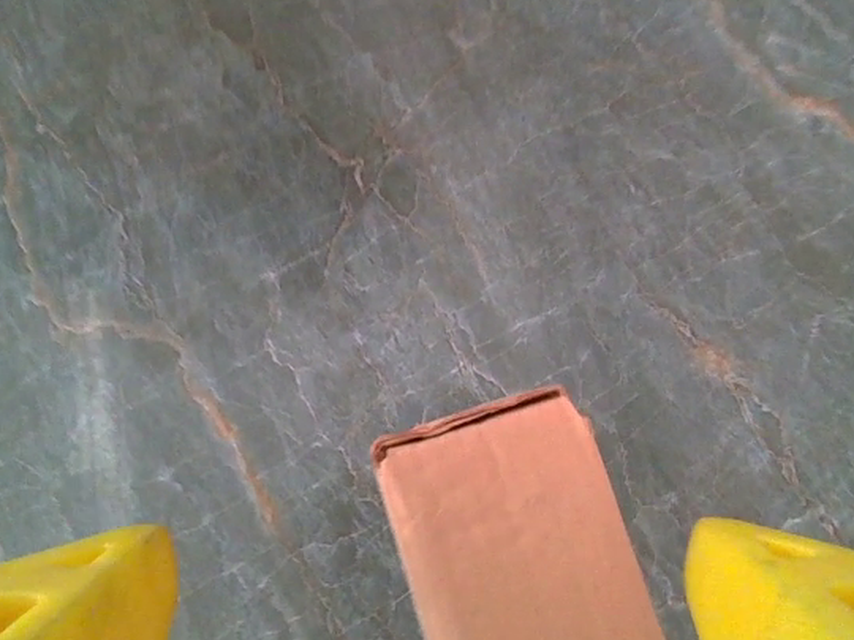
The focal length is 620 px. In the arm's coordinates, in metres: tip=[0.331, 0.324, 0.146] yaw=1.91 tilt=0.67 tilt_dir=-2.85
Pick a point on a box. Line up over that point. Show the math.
Box: at (527, 585)
Spot straight below the gripper: (425, 534)
Gap right in the picture ≈ 0.018 m
Gap up in the picture ≈ -0.009 m
Picture right, in the arm's axes = (cos(yaw), sin(yaw)) = (cos(1.91), sin(1.91)) = (-0.333, 0.943)
Picture up, in the arm's axes = (-sin(yaw), cos(yaw)) = (-0.943, -0.333)
Move = gap right × picture right + gap up × picture up = 0.018 × (-0.333, 0.943) + (-0.009) × (-0.943, -0.333) = (0.002, 0.020) m
New position = tip + move = (0.331, 0.324) + (0.002, 0.020) = (0.333, 0.344) m
Length of the move = √(0.002² + 0.020²) = 0.02010 m
Already lined up (within 0.02 m)? 0.02010 ≥ 0.02, so no
